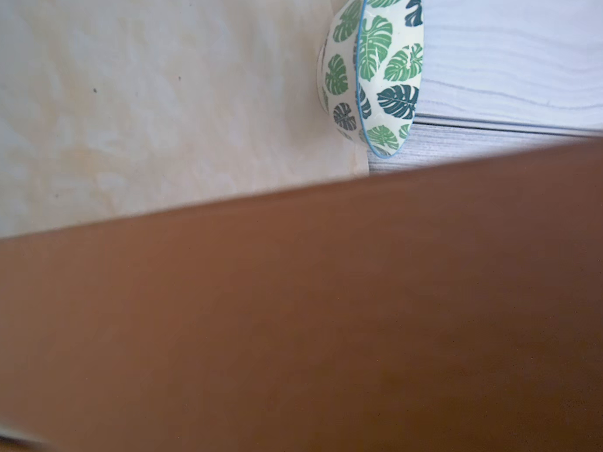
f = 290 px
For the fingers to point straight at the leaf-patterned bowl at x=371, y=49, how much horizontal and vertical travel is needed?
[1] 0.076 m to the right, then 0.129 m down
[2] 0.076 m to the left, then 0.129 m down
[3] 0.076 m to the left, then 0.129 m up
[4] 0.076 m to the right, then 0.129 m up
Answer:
[4]
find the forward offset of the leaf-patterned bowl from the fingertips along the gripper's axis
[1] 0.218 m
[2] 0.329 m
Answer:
[1]
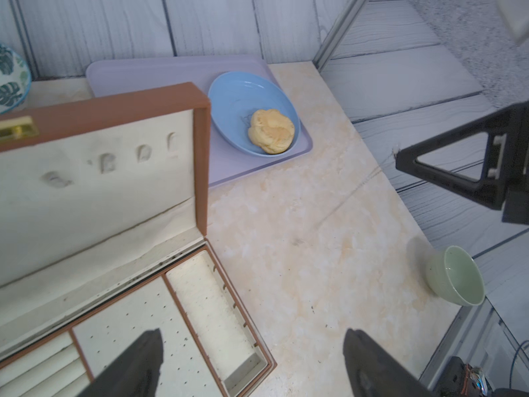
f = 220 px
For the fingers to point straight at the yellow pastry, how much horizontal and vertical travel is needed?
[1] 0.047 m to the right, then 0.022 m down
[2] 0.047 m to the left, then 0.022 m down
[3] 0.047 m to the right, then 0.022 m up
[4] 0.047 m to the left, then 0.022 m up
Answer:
[3]
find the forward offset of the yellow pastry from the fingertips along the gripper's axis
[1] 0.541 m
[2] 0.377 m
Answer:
[2]
